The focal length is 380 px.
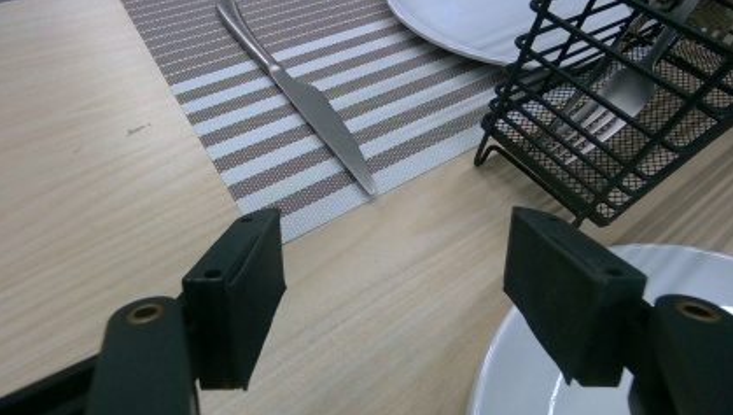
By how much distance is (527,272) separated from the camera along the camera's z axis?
0.303ft

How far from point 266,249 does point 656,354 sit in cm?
7.6

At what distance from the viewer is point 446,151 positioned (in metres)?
0.231

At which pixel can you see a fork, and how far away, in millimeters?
[623,84], 186 millimeters

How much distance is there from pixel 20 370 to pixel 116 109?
15.6cm

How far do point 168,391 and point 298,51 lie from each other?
27.4 centimetres

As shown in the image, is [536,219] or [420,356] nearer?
[536,219]

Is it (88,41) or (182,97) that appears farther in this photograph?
(88,41)

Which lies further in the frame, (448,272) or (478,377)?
(448,272)

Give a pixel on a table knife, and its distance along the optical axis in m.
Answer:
(303, 98), 0.245 m

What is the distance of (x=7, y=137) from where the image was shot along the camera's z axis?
0.221 metres

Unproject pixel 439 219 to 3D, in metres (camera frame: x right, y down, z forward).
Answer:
(0.039, 0.007, 0.202)

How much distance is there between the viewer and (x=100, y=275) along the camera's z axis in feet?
0.572

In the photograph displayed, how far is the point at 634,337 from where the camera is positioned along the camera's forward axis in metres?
0.067

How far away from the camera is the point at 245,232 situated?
0.087 metres

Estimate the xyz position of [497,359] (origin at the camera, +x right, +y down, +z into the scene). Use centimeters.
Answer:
(4.9, 5.6, 13.9)

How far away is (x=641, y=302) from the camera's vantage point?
68mm

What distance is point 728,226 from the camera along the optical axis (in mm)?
209

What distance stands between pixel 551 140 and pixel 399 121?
0.303ft
